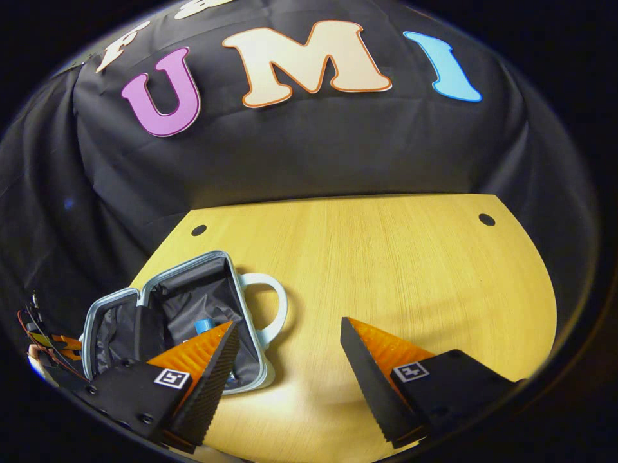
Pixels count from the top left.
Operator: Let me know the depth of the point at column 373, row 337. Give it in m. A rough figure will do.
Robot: 0.11 m
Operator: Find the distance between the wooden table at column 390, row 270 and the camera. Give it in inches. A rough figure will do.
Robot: 16 in
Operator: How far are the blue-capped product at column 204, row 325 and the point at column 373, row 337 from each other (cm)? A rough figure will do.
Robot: 32 cm
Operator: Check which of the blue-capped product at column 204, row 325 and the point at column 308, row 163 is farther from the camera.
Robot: the point at column 308, row 163
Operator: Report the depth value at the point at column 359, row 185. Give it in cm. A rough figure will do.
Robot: 59 cm
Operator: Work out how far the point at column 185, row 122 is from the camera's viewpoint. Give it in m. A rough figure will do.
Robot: 0.44 m
